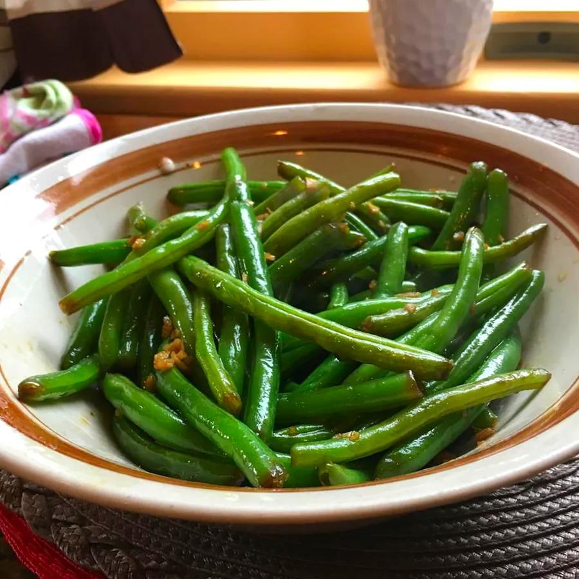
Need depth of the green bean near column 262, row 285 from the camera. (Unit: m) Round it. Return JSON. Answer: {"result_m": 0.31}
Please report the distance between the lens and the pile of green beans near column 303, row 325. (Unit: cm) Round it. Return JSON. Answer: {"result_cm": 29}
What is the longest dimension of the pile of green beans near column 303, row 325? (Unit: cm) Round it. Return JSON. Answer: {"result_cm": 16}
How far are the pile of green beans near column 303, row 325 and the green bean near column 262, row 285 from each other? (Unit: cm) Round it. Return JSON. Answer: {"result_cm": 3}
